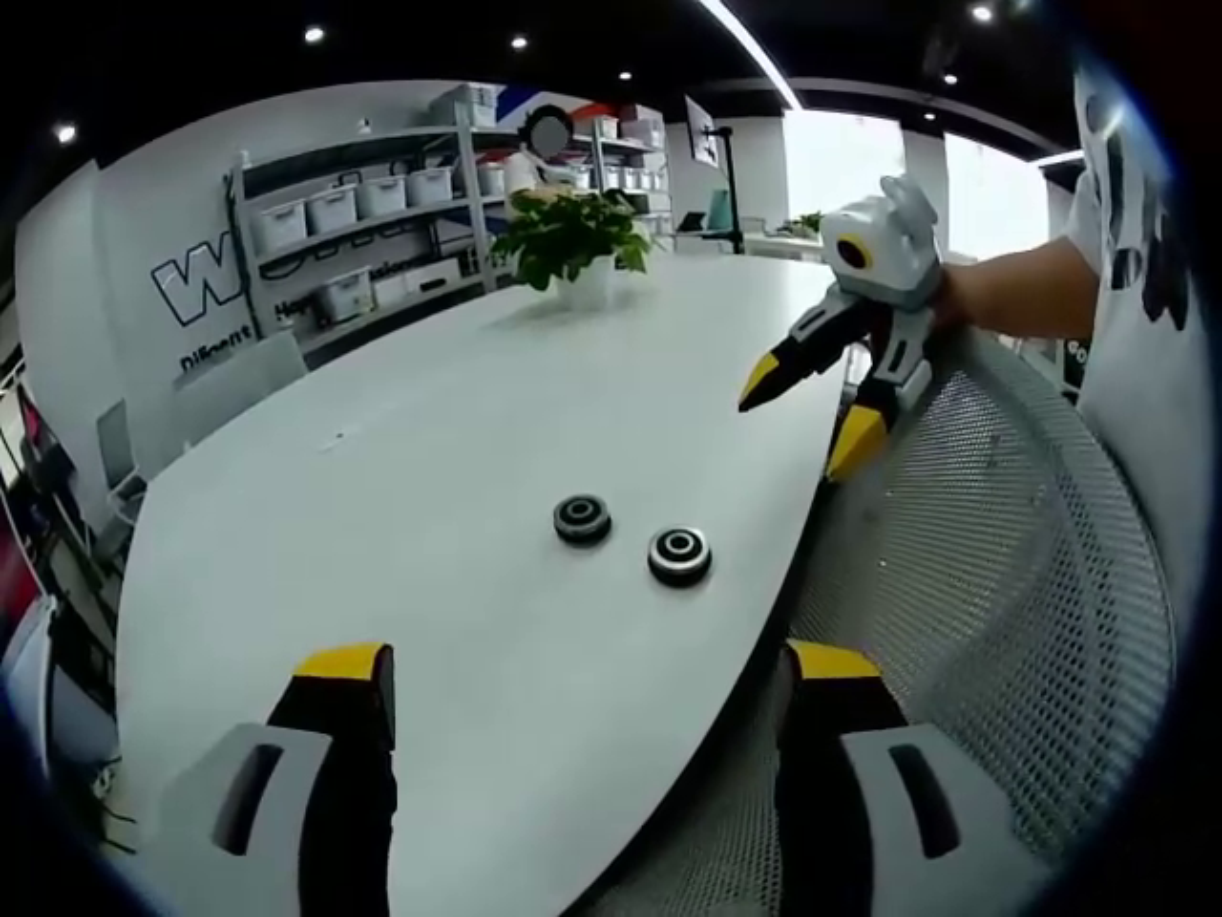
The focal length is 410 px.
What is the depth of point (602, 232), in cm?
77.6
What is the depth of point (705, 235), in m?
1.84
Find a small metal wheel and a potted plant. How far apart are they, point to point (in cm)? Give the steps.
Small metal wheel: pixel (680, 558), depth ~ 26.1 cm
Potted plant: pixel (566, 237), depth ~ 78.8 cm
Gap in the image plane ~ 58.1 cm
Depth gap = 78.8 - 26.1 = 52.7 cm
Straight-line distance = sqrt(gap in the image plane**2 + depth gap**2) = sqrt(58.1**2 + 52.7**2) = 78.4 cm
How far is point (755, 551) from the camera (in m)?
0.28
